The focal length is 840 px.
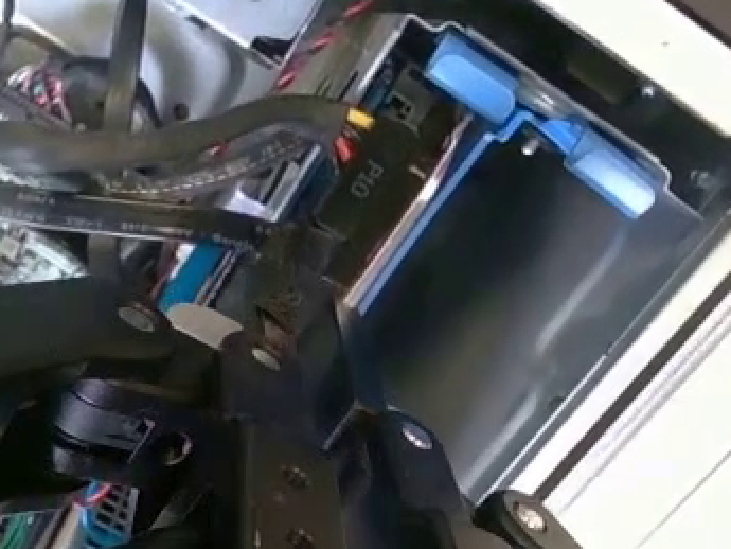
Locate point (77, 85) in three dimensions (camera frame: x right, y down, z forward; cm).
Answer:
(-9.5, -6.2, 27.5)

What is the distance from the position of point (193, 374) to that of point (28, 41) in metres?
0.219

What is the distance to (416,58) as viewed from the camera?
0.161 metres

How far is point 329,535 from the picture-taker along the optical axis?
3.32 inches

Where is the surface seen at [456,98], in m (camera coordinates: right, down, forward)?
(0.016, -0.032, 0.161)

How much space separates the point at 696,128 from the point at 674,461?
247mm

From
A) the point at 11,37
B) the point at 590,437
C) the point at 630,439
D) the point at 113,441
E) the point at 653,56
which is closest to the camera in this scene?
the point at 113,441

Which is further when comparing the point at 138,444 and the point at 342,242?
the point at 342,242

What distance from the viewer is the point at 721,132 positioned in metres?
0.149

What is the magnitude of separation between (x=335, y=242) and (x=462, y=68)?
38mm

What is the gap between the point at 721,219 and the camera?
6.38 inches

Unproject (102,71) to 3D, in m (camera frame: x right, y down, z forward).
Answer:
(-0.086, -0.067, 0.274)

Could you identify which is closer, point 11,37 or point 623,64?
point 623,64

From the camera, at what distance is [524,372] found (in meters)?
0.201

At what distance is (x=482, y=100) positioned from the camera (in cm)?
15.4

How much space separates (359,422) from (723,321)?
0.882 feet

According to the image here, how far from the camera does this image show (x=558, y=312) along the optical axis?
0.674ft

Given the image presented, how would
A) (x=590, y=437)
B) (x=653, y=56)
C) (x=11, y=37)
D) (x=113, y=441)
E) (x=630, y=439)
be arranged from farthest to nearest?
1. (x=630, y=439)
2. (x=11, y=37)
3. (x=590, y=437)
4. (x=653, y=56)
5. (x=113, y=441)

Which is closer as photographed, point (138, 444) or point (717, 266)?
point (138, 444)

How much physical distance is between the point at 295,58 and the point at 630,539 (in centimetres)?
27.5

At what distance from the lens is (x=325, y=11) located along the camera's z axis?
8.13 inches

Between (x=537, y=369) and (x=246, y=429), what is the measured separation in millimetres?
115

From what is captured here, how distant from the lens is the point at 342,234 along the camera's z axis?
16.3 cm
